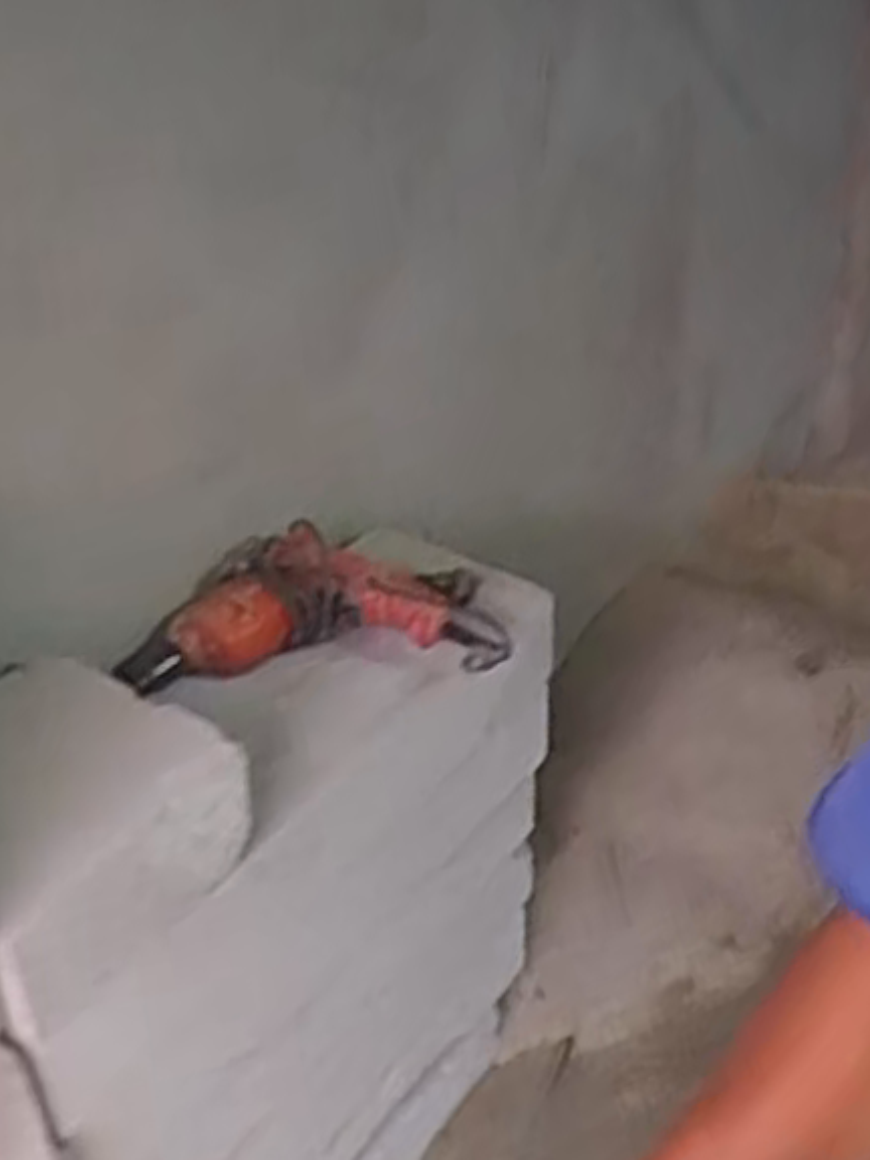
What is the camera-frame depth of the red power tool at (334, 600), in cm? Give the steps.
Edge pixels: (112, 668), (511, 640)
True span across the view ≈ 33.3 cm
Span in the image = √((511 − 112)² + (668 − 640)²) = 400 px
Focal length ≈ 1420 px
Depth = focal length × true span / span in the image = 1420 × 33.3 / 400 = 118.2 cm
